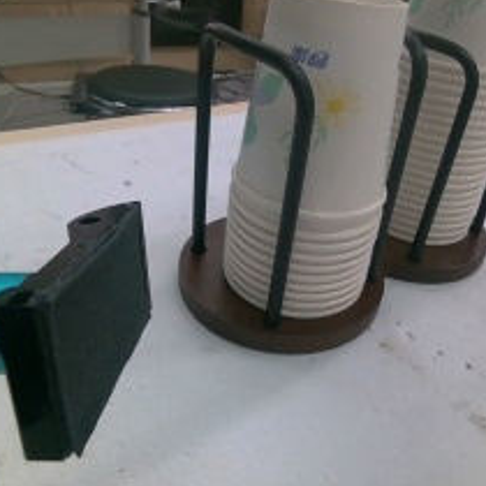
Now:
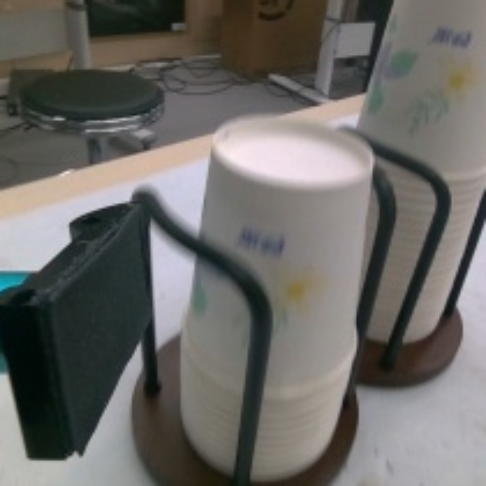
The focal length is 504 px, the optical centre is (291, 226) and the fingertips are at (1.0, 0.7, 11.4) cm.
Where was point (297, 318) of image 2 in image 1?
[334, 134]
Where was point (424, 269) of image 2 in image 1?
[451, 156]
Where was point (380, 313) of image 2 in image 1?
[410, 210]
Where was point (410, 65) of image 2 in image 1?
out of view
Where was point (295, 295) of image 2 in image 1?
[334, 110]
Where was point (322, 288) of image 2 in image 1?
[358, 107]
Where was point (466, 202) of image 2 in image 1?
out of view
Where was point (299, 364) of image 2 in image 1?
[334, 189]
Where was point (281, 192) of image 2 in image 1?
[331, 4]
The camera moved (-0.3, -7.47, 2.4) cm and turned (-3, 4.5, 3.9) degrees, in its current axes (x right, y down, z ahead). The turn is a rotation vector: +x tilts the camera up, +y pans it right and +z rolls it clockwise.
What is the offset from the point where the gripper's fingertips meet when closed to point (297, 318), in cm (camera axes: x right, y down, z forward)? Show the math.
Same point in image 1: (334, 134)
Lens distortion: small
Corrected for the turn = (334, 134) rotated by (3, -4.5, -3.9) degrees = (287, 105)
Disparity in y = 105 - 318 = -213 px
Pixels from centre = 105 - 226 = -121 px
Depth = (focal length × move down - pixels from centre × move ahead) / disparity = (504 × (-7.47) - (-121) × 2.4) / (-213) = (-3764.88 - (-290.4)) / (-213) = -3474.48 / (-213) = 16.3 cm
Right of the camera = (x - centre x) × depth / focal length = (297 - 291) × 16.3 / 504 = 0.2 cm
Down from the camera = (y - centre y) × depth / focal length = (318 - 226) × 16.3 / 504 = 3.0 cm
From the fingertips = (right, down, depth) - fingertips = (0.2, 3.0, 16.3) - (1.0, 0.7, 11.4) = (-0.8, 2.3, 4.9) cm
Between the fingers? no
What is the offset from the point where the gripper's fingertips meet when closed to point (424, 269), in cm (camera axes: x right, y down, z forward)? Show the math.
Same point in image 1: (451, 156)
Lens distortion: small
Corrected for the turn = (451, 156) rotated by (3, -4.5, -3.9) degrees = (404, 121)
Disparity in y = 121 - 269 = -148 px
Pixels from centre = 121 - 226 = -105 px
Depth = (focal length × move down - pixels from centre × move ahead) / disparity = (504 × (-7.47) - (-105) × 2.4) / (-148) = (-3764.88 - (-252)) / (-148) = -3512.88 / (-148) = 23.7 cm
Right of the camera = (x - centre x) × depth / focal length = (424 - 291) × 23.7 / 504 = 6.3 cm
Down from the camera = (y - centre y) × depth / focal length = (269 - 226) × 23.7 / 504 = 2.0 cm
From the fingertips = (right, down, depth) - fingertips = (6.3, 2.0, 23.7) - (1.0, 0.7, 11.4) = (5.3, 1.3, 12.3) cm
Between the fingers? no
